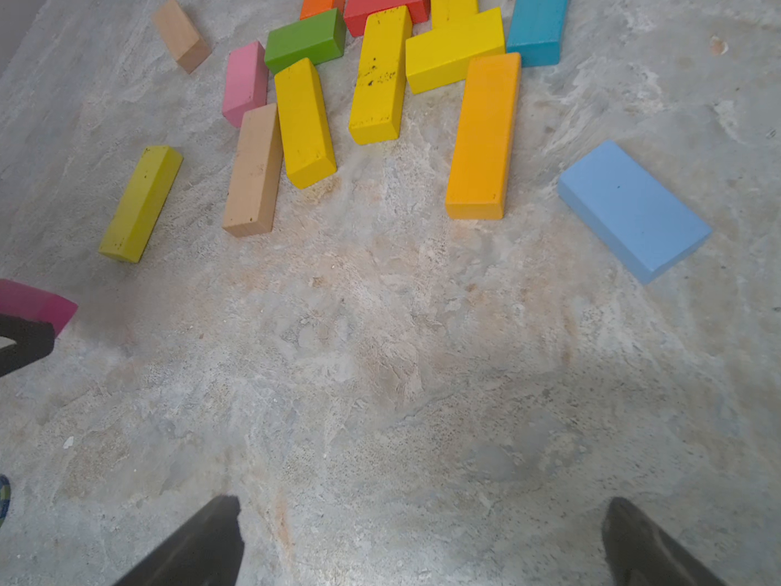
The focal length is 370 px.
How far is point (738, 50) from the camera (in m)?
0.185
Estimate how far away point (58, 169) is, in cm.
37.3
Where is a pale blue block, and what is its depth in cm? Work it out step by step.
Pixel: (635, 210)
Edges: (582, 158), (678, 258)
Span in pixels = sqrt((678 - 582)**2 + (258 - 158)**2) = 139 px
Actual span ~ 6.0 cm
Depth = focal length * actual span / span in pixels = 370 * 6.0 / 139 = 16.0 cm
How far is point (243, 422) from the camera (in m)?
0.213
